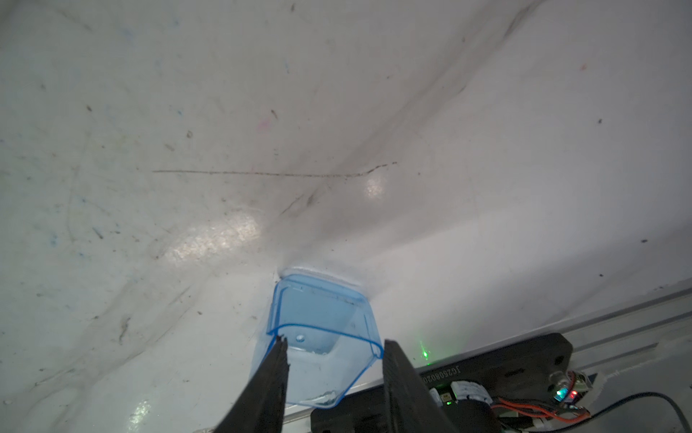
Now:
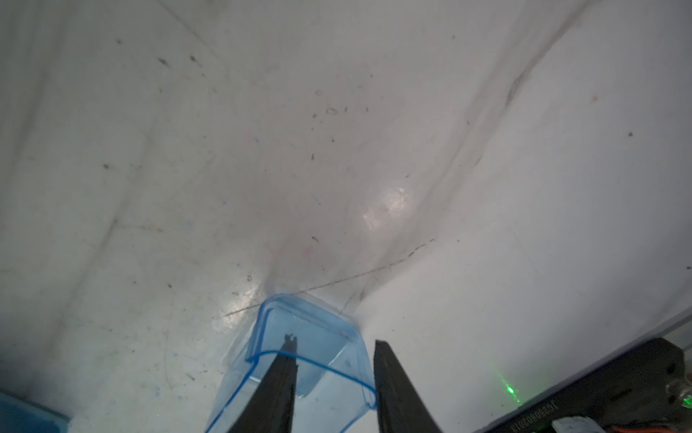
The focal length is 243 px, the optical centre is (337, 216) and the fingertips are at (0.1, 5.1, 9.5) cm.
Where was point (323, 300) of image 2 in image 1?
[267, 191]
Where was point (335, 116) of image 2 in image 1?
out of view
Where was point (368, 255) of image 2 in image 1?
[327, 156]
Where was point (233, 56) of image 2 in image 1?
out of view
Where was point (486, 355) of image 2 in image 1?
[412, 307]
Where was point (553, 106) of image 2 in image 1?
[545, 58]
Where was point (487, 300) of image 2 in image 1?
[428, 248]
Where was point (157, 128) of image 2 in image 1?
out of view
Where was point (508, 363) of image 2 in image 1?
[429, 321]
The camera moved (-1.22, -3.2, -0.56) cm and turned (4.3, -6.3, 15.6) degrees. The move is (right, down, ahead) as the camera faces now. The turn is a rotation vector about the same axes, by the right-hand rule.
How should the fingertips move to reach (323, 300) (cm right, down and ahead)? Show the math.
In image 1: (267, 191)
Lens distortion: small, but non-square pixels can throw off triangulation
Depth ≈ 11.3 cm
Right of the camera ≈ -0.7 cm
Down from the camera ≈ 3.6 cm
From the fingertips = (right, down, depth) − fingertips = (-0.7, 3.6, 11.3) − (0.1, 5.1, 9.5) = (-0.8, -1.5, 1.8) cm
Would closing now pinch that exact spot? no
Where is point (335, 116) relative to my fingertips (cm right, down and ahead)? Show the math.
In image 1: out of view, so can't triangulate
Depth ≈ 8.9 cm
Right of the camera ≈ -0.1 cm
Down from the camera ≈ -3.4 cm
From the fingertips = (right, down, depth) − fingertips = (-0.1, -3.4, 8.9) − (0.1, 5.1, 9.5) = (-0.2, -8.5, -0.6) cm
Would closing now pinch that exact spot? no
